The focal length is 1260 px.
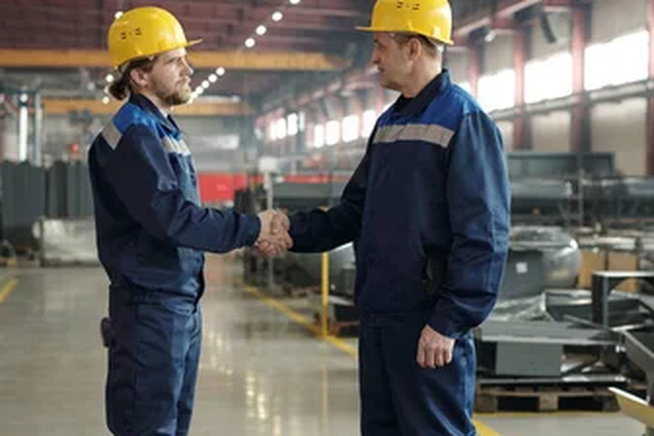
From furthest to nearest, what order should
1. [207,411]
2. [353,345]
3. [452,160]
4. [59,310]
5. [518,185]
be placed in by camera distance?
[518,185]
[59,310]
[353,345]
[207,411]
[452,160]

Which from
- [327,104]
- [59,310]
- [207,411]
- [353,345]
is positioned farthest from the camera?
[327,104]

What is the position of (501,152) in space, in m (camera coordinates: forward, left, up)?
(4.14, -0.57, 0.21)

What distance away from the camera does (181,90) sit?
14.2 ft

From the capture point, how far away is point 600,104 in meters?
23.4

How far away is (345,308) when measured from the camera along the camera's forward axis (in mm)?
12953

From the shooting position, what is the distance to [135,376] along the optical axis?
4048mm

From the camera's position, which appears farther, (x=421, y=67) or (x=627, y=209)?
(x=627, y=209)

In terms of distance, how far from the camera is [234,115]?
56.0 m

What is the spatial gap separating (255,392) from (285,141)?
1733 inches

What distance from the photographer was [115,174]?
415 cm

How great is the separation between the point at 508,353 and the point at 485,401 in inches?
14.2

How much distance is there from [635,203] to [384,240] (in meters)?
15.4

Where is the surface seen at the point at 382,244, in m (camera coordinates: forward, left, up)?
(4.12, -0.18, -0.09)

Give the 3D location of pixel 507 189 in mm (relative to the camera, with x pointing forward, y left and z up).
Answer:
(4134, -589, 92)

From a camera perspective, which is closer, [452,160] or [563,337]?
[452,160]

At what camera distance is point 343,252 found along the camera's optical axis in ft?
45.9

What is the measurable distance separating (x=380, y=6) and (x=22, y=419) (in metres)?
4.76

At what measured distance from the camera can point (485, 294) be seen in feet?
13.1

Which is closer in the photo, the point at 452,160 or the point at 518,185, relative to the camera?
the point at 452,160

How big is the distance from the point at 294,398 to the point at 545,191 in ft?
35.1

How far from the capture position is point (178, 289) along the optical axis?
4130 millimetres

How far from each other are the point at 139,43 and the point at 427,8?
96 cm
